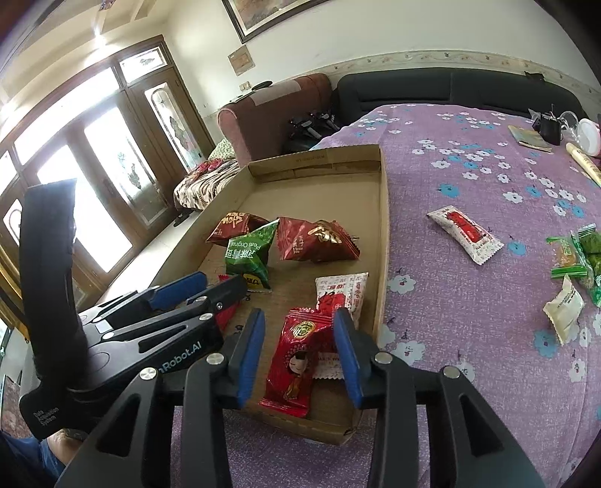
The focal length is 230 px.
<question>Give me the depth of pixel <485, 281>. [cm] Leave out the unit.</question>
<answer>13.2</answer>
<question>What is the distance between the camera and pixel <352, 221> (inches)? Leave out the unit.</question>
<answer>8.9</answer>
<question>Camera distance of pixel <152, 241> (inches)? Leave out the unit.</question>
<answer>96.7</answer>
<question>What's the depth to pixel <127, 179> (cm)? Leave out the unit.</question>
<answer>209.7</answer>
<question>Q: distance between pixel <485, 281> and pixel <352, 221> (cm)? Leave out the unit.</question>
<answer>13.9</answer>
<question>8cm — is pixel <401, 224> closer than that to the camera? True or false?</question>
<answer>False</answer>
